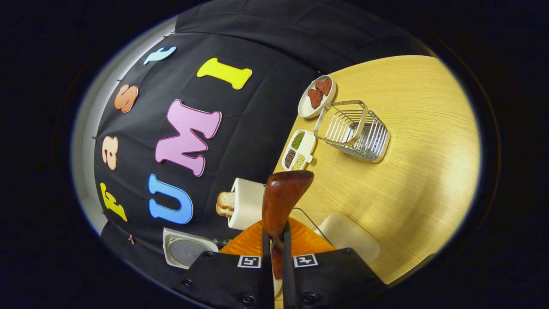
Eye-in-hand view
[request] What distance is pixel <307, 152> from the camera at?
A) 19.0 cm
B) 8.7 cm
C) 41.3 cm
[reply] C
[request] camera distance: pixel <343, 203> less than pixel <183, 158>?
A) No
B) Yes
[reply] B
[request] what is distance between pixel <285, 105> and pixel <307, 152>
A) 42.9 cm
B) 83.5 cm
[reply] A
